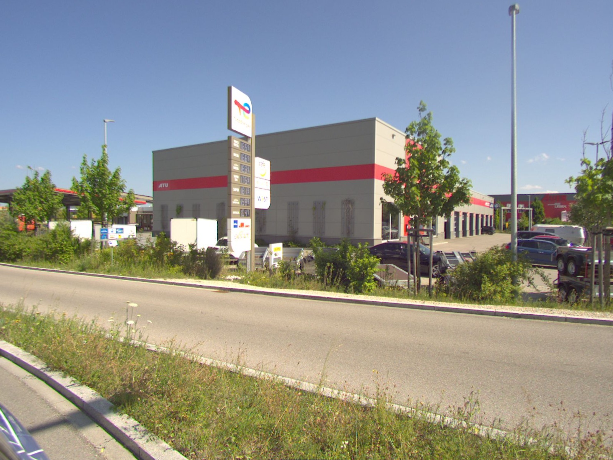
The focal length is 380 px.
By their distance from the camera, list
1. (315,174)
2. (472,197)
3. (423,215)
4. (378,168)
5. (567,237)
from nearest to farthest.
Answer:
(472,197)
(423,215)
(378,168)
(315,174)
(567,237)

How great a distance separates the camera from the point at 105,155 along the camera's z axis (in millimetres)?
21427

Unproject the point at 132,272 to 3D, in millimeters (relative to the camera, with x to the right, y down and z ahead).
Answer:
(-6344, 1496, 14000)

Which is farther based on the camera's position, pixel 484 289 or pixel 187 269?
pixel 187 269

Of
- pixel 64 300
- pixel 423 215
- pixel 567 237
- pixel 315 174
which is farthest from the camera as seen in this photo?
pixel 567 237

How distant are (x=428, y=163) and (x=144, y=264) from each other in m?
11.1

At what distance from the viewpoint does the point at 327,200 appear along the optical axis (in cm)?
2825

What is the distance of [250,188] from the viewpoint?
44.9ft

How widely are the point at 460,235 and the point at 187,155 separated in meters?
37.4

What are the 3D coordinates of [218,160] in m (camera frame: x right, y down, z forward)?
(-7.87, -6.11, 34.45)

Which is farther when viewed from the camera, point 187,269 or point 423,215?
point 187,269

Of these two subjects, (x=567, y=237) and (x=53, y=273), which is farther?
(x=567, y=237)

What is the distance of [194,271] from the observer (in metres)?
13.3

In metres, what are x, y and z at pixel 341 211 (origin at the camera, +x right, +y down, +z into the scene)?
(2.53, -1.32, 27.62)

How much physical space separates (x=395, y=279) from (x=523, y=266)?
147 inches

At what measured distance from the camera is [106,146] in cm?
1858

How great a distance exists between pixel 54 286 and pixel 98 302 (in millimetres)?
4150

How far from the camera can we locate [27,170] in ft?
73.6

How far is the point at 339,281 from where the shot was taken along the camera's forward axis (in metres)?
12.2

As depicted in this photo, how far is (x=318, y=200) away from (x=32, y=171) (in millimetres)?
18201

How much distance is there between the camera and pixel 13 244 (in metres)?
21.0

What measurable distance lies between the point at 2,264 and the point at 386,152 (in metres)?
24.1

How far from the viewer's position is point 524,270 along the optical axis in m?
8.63
